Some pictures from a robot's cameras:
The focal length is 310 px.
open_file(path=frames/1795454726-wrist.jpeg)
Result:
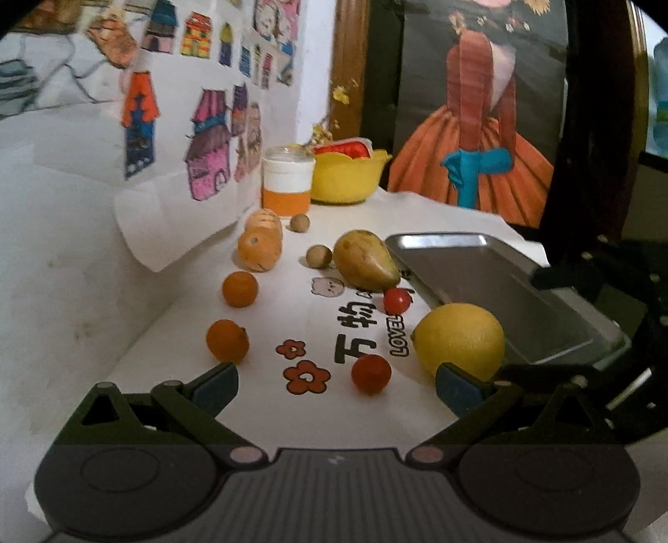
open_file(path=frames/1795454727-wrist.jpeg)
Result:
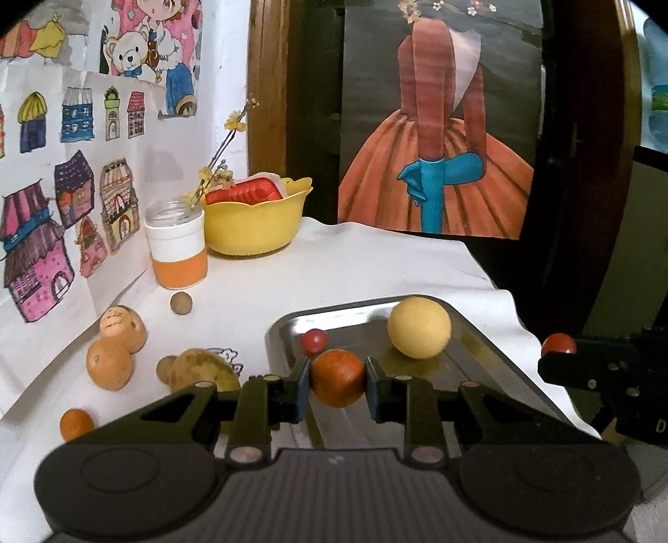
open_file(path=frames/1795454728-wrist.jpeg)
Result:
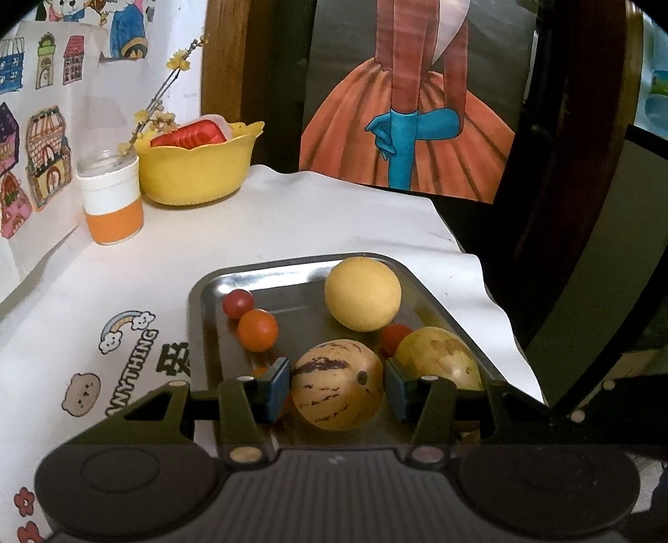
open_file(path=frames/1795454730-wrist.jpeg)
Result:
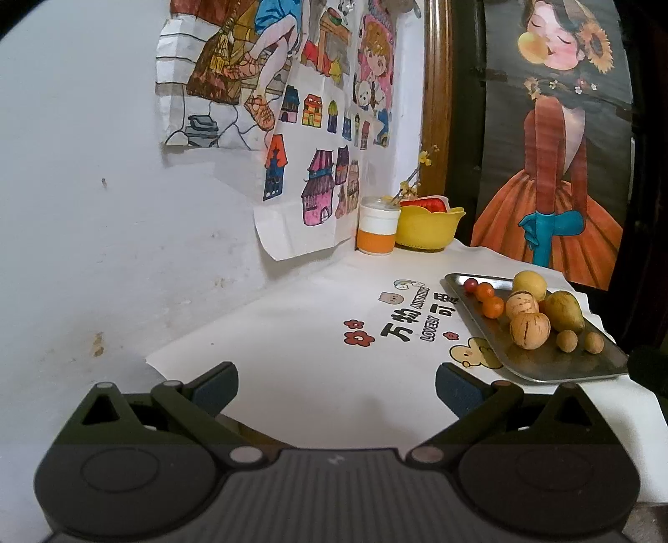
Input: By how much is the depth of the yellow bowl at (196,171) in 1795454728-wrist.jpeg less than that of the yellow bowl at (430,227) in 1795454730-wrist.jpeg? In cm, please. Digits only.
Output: 29.3
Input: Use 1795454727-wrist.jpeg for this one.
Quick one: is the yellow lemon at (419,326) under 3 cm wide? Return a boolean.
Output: false
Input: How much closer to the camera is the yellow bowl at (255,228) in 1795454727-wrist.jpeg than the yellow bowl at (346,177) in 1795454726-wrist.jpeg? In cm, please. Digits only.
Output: 9.3
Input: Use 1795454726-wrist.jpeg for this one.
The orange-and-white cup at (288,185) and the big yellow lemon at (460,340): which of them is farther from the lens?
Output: orange-and-white cup
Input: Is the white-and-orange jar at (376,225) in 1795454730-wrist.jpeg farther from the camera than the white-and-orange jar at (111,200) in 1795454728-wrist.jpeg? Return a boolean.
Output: true
